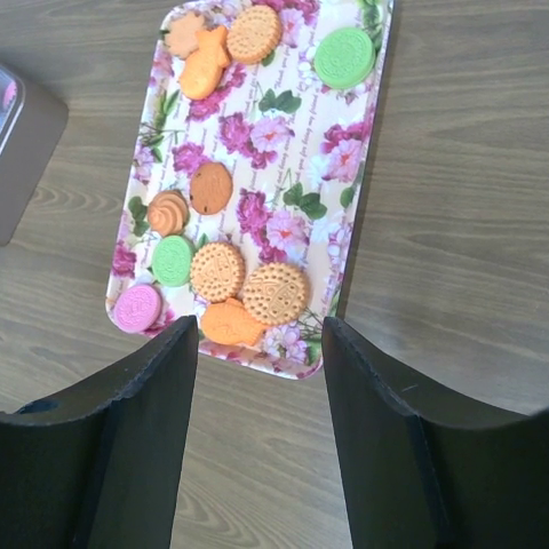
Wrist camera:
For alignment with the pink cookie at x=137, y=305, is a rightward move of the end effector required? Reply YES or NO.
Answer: NO.
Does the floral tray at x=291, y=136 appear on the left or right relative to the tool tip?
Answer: Right.
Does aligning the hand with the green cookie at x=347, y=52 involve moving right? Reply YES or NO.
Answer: YES.
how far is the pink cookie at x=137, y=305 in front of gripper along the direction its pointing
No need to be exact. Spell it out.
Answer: One hundred forty-four millimetres.
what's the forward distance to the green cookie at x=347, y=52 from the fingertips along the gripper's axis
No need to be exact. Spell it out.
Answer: Two hundred fifty millimetres.
